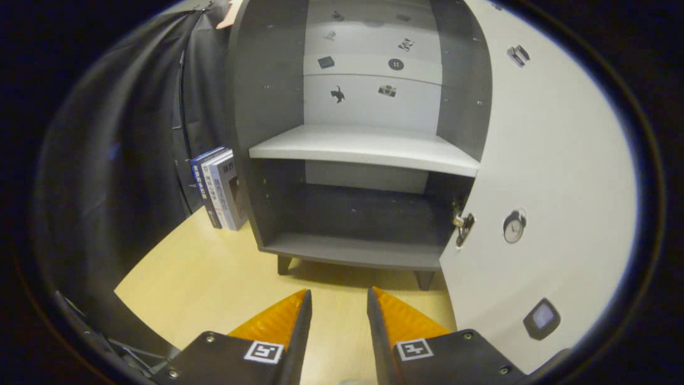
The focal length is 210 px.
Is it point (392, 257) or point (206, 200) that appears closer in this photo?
point (392, 257)

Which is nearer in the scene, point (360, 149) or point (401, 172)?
point (360, 149)

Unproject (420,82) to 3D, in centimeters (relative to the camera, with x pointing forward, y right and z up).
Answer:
(41.5, 18.9, 31.7)

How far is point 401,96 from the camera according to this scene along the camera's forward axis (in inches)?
17.37

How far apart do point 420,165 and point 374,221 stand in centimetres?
20.9

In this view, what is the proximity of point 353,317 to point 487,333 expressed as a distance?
0.862 ft

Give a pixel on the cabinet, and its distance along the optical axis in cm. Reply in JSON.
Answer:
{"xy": [367, 148], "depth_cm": 27.5}

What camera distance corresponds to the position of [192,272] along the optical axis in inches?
15.05

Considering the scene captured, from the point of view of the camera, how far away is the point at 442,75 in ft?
1.275

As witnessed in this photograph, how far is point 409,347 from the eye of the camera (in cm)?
5.8

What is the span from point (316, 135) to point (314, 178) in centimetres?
24.2

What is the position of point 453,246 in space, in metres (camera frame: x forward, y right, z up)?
(0.284, 0.179, -0.095)

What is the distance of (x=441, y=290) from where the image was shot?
0.374 m

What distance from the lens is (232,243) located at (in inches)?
19.69

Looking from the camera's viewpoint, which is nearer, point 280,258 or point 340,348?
point 340,348

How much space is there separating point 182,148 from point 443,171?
859 mm

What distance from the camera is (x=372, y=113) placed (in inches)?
18.61

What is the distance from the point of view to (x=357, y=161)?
0.865ft
